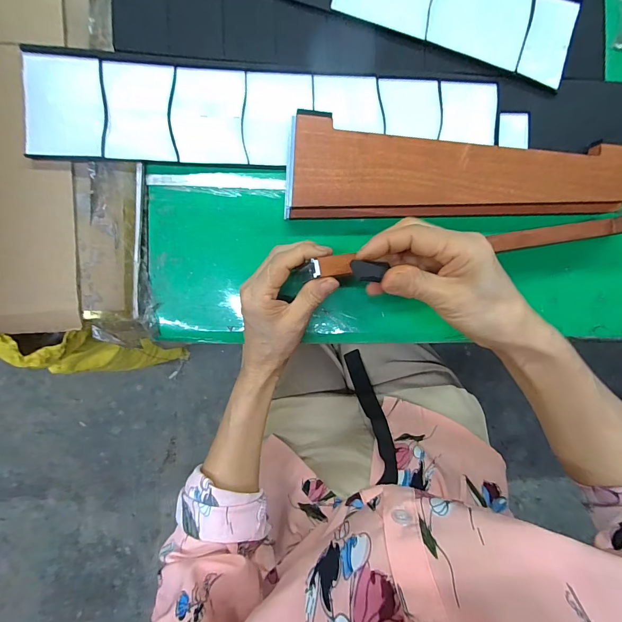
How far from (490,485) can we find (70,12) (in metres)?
0.629

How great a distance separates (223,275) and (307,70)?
0.217 metres

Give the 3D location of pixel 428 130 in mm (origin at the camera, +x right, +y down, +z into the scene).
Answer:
(120, -184, 354)

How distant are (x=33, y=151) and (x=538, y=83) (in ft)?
1.606

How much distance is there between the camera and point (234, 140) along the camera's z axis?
1.099ft

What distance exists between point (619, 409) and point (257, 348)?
269mm

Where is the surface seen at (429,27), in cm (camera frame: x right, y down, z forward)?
(11.7, -28.1, 34.6)

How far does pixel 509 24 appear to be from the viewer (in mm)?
354

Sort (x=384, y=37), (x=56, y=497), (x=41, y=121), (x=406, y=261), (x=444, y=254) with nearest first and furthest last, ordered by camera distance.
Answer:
(x=444, y=254), (x=406, y=261), (x=41, y=121), (x=384, y=37), (x=56, y=497)

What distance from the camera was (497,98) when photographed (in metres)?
0.361

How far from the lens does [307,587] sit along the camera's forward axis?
0.195m

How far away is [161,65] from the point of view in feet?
1.062

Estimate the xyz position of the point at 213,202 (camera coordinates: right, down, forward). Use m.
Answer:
(-0.094, -0.105, 0.336)

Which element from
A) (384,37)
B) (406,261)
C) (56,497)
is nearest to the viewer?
(406,261)

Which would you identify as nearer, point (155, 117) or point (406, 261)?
point (406, 261)

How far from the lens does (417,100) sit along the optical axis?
0.351m

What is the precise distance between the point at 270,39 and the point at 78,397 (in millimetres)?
1019

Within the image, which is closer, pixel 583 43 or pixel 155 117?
pixel 155 117

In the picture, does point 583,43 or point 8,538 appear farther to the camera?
point 8,538

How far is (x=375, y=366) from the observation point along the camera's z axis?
0.495m

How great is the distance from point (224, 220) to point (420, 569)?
0.308 meters

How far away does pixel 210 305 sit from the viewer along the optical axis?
0.341 m

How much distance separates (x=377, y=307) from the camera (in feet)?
1.159
